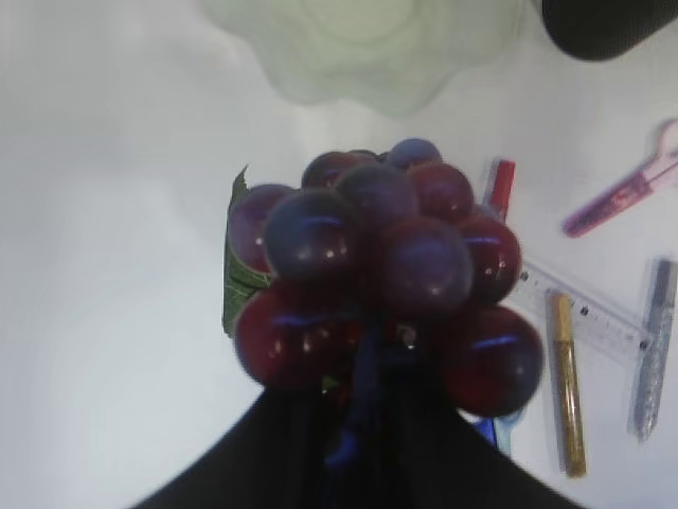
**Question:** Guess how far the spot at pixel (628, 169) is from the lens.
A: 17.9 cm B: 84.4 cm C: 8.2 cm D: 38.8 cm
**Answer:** D

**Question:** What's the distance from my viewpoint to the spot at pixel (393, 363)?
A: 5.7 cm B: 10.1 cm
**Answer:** B

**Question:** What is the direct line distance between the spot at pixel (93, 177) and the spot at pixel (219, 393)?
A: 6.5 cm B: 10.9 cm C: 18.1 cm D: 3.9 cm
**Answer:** C

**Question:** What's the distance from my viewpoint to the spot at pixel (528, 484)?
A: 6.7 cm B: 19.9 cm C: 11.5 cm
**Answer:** A

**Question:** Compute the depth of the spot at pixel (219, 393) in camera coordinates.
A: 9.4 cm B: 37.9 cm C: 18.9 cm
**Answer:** B

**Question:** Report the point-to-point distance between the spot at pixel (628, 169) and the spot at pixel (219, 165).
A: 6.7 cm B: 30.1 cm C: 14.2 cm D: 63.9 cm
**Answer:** B

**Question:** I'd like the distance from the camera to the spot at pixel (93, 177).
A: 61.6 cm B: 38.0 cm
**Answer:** B

